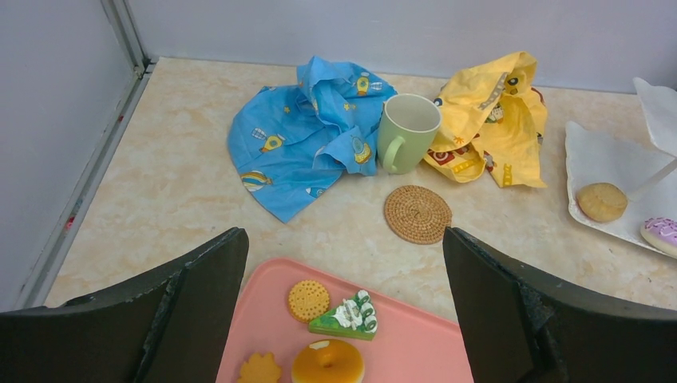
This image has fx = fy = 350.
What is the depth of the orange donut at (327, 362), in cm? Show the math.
Actual span ≈ 6.5 cm
Edges: (294, 361), (362, 361)
Span in the image = 362 − 294 = 68 px
Depth = focal length × actual span / span in the image = 350 × 6.5 / 68 = 33.5 cm
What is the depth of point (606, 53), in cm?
72.0
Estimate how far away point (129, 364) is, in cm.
6.9
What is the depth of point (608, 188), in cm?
51.9
